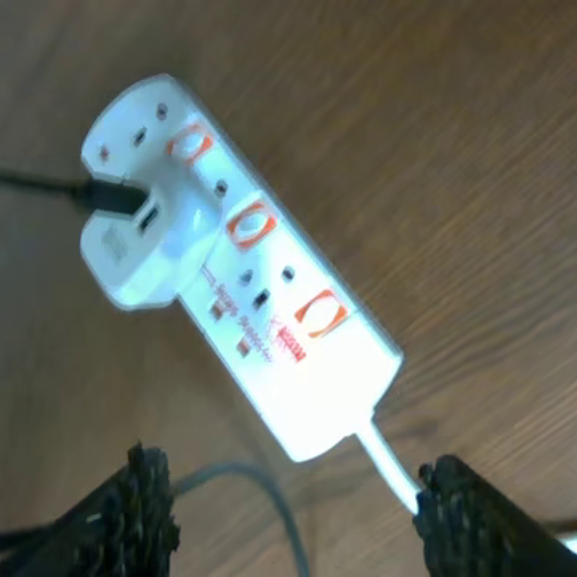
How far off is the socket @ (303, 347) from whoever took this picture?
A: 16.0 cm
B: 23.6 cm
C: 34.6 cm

B

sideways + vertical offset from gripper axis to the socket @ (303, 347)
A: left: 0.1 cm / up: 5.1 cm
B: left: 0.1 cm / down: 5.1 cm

B

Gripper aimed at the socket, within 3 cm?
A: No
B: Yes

A

